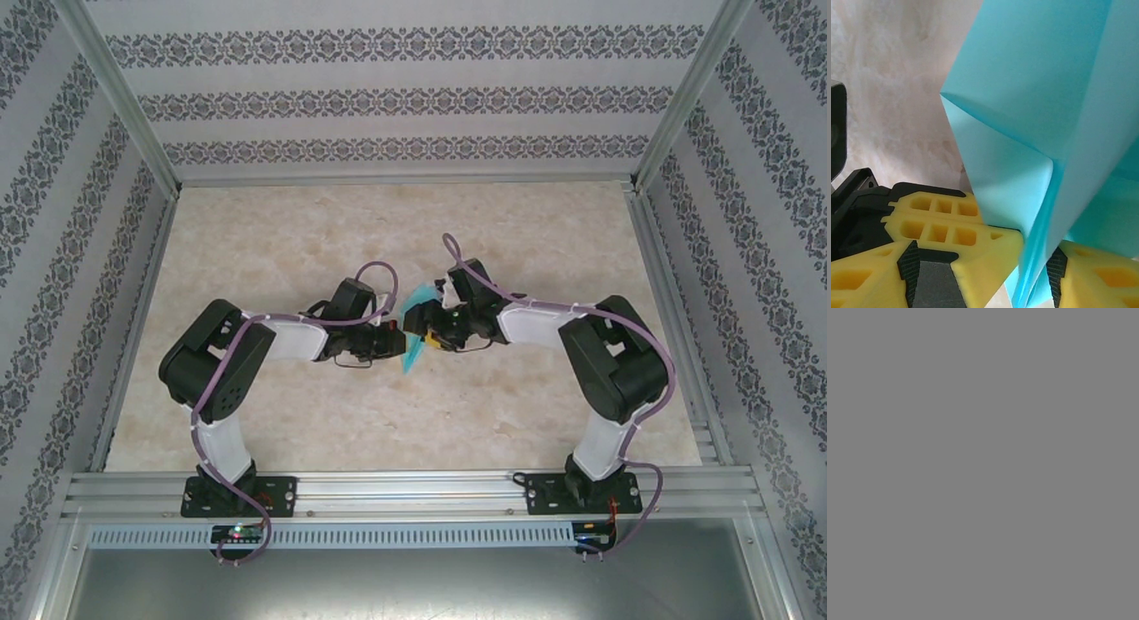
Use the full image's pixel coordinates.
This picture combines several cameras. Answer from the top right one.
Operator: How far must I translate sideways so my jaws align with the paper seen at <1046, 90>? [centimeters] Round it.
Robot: 2 centimeters to the right
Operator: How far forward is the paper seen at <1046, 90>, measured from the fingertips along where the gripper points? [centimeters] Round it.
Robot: 2 centimeters
